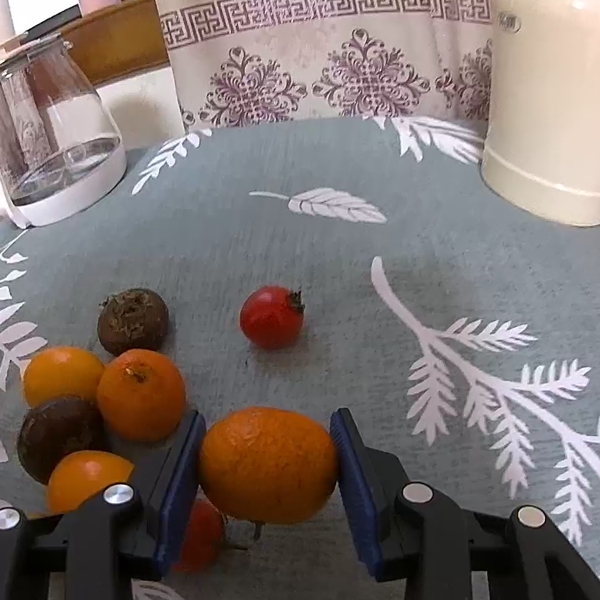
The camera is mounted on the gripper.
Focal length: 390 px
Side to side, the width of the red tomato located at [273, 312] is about 0.029 m.
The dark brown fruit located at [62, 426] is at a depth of 0.133 m.
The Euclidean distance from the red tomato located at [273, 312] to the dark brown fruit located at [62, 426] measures 0.103 m.
